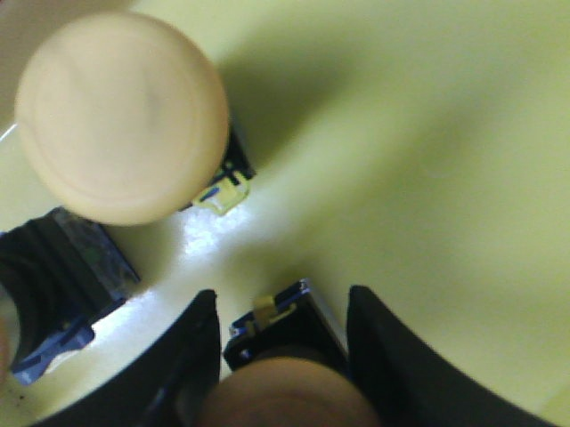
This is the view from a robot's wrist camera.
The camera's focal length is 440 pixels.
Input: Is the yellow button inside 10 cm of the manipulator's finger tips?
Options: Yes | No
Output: Yes
